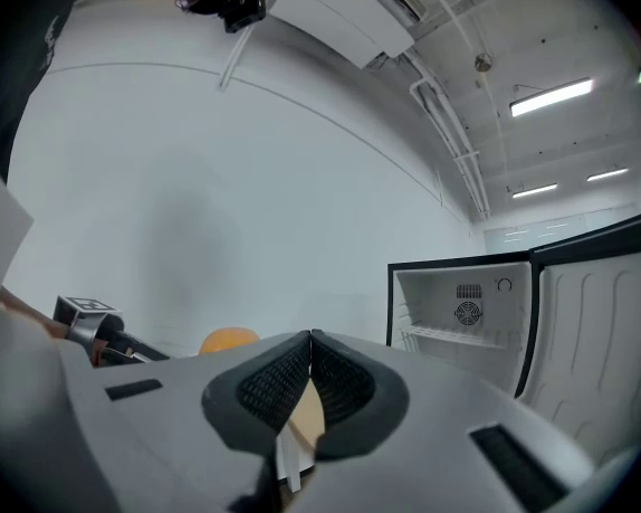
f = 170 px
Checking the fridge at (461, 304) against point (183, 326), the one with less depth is point (183, 326).
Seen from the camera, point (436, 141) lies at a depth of 2038mm.
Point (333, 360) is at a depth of 88mm.
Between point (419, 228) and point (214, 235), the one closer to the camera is point (214, 235).
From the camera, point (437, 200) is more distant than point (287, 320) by 1215mm.
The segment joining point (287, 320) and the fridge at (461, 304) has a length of 610mm.
